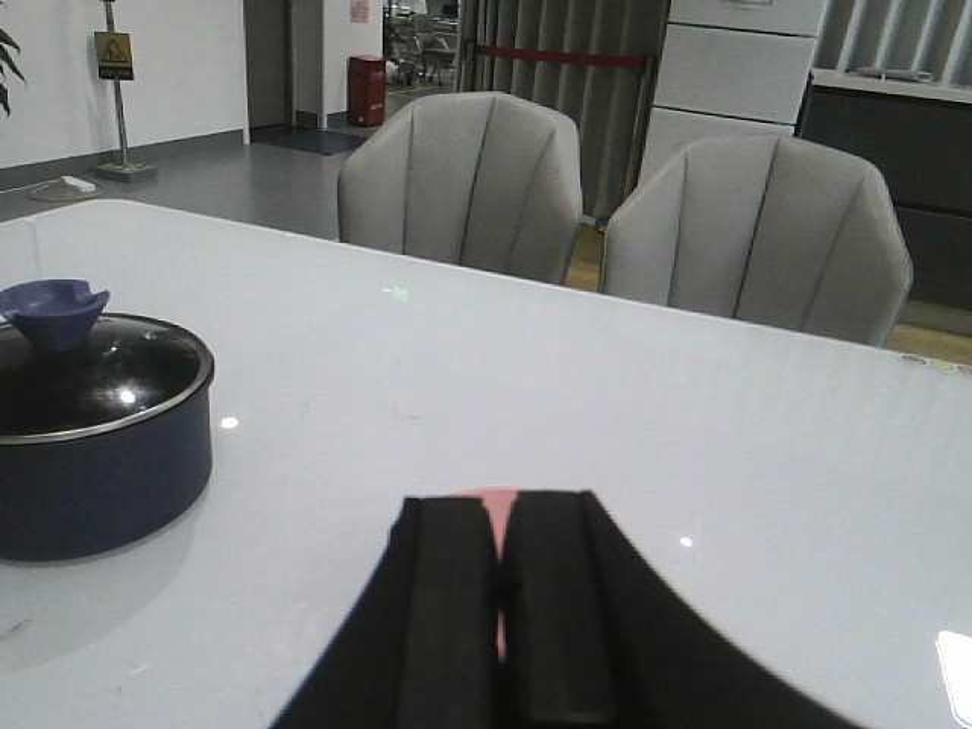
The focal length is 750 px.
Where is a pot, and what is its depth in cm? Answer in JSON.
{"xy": [107, 454], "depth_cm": 41.7}
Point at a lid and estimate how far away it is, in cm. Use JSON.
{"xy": [137, 365], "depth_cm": 47.5}
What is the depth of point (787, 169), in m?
1.27
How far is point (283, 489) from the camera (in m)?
0.52
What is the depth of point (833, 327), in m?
1.21
